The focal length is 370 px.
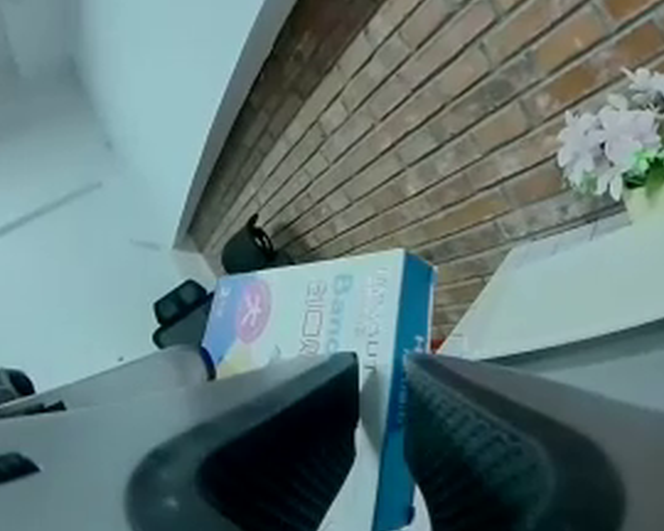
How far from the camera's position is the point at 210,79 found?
0.929 m

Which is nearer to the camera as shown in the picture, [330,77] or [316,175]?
[330,77]

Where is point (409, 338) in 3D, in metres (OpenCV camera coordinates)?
(0.025, 0.025, 0.123)

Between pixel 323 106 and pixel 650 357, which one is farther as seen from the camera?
pixel 323 106

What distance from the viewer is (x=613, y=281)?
0.277 metres

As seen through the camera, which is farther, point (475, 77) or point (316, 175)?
point (316, 175)

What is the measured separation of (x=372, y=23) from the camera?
61.6cm

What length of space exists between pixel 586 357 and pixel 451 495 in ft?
0.978

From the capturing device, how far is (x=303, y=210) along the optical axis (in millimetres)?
1217

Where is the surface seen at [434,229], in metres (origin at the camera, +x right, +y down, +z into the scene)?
(0.233, -0.077, 0.827)

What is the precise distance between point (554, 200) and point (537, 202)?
0.033 metres

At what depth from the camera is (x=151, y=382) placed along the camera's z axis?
16.2cm

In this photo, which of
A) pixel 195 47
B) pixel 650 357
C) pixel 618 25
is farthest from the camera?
pixel 195 47

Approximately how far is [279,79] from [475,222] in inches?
25.49

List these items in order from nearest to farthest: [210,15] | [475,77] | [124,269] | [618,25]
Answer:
[618,25] < [475,77] < [210,15] < [124,269]

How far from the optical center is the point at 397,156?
777 mm

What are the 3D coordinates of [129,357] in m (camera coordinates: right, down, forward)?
(-1.355, 0.654, 2.430)

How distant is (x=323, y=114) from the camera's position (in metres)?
0.876

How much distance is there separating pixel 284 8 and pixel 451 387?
2.697 feet

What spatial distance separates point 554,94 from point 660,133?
19.4cm

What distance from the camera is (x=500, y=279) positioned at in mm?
428

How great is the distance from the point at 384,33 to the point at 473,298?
0.633 metres

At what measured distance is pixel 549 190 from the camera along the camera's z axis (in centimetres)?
56.2
